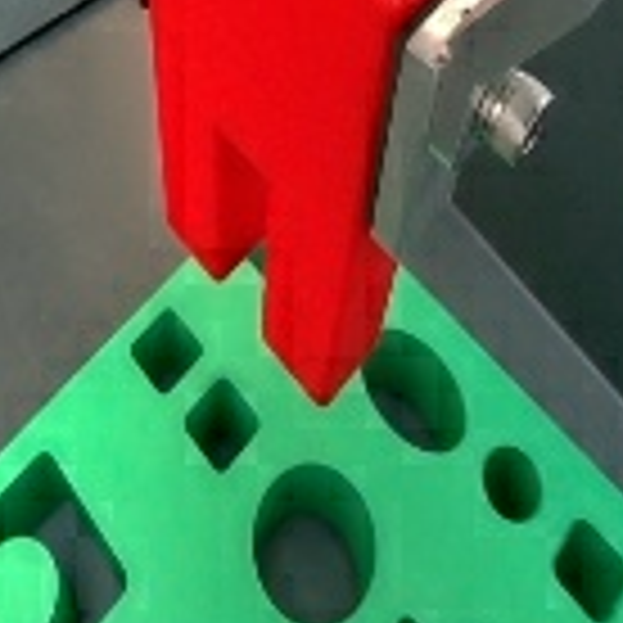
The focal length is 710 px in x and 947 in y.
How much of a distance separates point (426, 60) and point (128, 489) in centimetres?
24.5

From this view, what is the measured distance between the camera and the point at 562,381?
0.409 meters

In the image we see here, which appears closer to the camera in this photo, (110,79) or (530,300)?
(530,300)

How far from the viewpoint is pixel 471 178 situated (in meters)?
0.432

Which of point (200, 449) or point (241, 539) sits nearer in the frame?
point (241, 539)

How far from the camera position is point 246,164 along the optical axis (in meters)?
0.171

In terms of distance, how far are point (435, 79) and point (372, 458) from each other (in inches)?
9.34

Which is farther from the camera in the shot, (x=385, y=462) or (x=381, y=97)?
(x=385, y=462)

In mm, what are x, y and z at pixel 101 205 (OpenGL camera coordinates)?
(-130, 49, -425)

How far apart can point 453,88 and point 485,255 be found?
0.340 m

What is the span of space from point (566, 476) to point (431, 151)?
0.248 meters

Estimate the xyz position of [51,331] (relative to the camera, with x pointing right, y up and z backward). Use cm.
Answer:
(-14.7, -0.9, -39.0)

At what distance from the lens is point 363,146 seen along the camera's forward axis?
121 mm

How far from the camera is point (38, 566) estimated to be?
0.294 m

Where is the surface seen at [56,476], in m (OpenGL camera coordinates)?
(-0.120, -0.058, -0.329)

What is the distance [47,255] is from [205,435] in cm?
13.7

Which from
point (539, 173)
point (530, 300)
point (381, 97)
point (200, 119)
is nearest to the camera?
point (381, 97)

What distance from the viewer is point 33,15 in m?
0.466

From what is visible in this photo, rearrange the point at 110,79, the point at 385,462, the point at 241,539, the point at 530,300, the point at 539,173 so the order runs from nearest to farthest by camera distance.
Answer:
the point at 241,539 → the point at 385,462 → the point at 539,173 → the point at 530,300 → the point at 110,79

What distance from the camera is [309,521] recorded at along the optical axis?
1.188 ft

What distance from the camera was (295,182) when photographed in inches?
5.58

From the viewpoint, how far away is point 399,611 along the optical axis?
0.304 m

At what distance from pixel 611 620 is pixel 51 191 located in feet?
1.120
